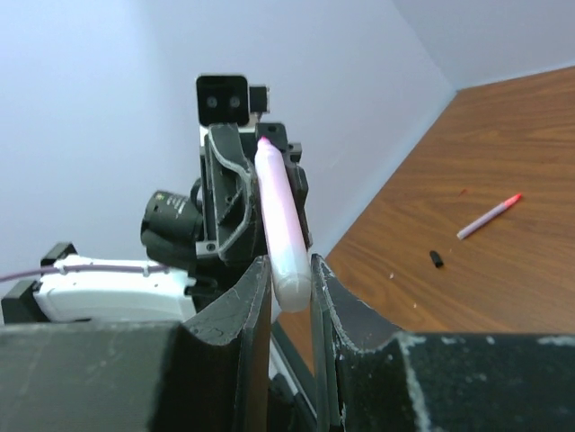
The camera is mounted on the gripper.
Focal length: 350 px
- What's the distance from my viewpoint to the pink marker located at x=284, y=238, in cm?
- 13.8 cm
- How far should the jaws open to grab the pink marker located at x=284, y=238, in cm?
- 1.4 cm
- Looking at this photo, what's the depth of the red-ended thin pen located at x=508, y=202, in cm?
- 51.1 cm
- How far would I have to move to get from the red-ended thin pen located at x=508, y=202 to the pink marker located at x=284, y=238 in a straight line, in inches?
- 19.3 in
